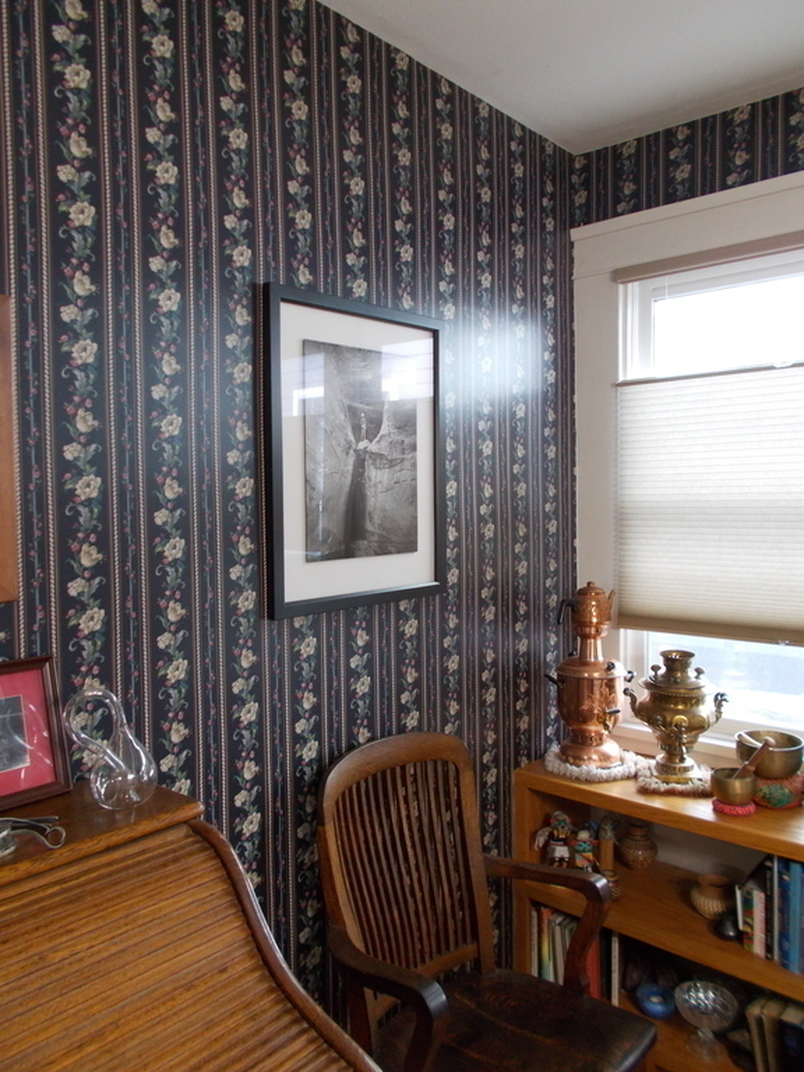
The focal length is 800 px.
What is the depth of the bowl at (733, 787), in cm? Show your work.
Edge pixels: (711, 787), (755, 787)
True span ≈ 10.1 cm
Span in pixels = 755 - 711 = 44 px
Distance = focal length · true span / span in pixels = 800 · 10.1 / 44 = 183.6 cm
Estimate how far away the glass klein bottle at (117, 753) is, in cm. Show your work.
Edge pixels: (86, 688), (135, 805)
True span ≈ 18.0 cm
Span in pixels = √((135 - 86)² + (805 - 688)²) = 127 px
Distance = focal length · true span / span in pixels = 800 · 18.0 / 127 = 113.4 cm
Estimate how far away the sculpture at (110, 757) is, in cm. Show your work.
Edge pixels: (84, 688), (133, 806)
True span ≈ 18.0 cm
Span in pixels = √((133 - 84)² + (806 - 688)²) = 128 px
Distance = focal length · true span / span in pixels = 800 · 18.0 / 128 = 112.5 cm
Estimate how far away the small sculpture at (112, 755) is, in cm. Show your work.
Edge pixels: (86, 688), (135, 806)
True span ≈ 18.0 cm
Span in pixels = √((135 - 86)² + (806 - 688)²) = 128 px
Distance = focal length · true span / span in pixels = 800 · 18.0 / 128 = 112.5 cm
